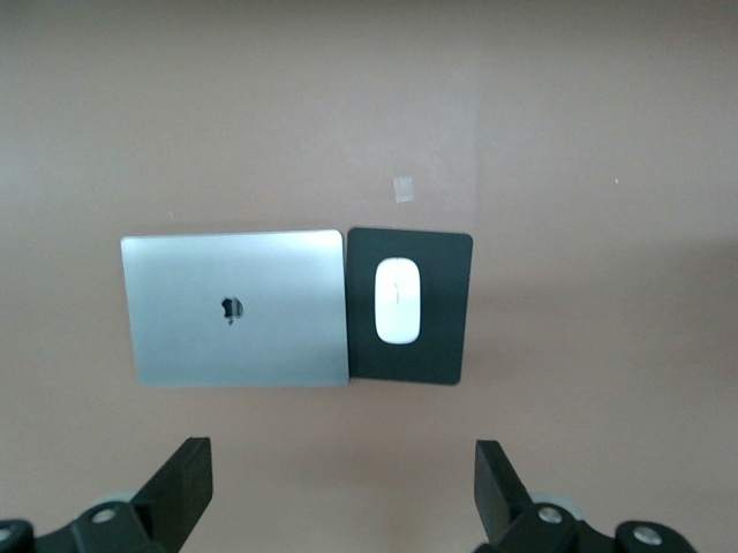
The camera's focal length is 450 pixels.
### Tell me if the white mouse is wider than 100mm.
No

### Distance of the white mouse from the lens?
587mm

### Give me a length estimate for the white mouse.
115mm

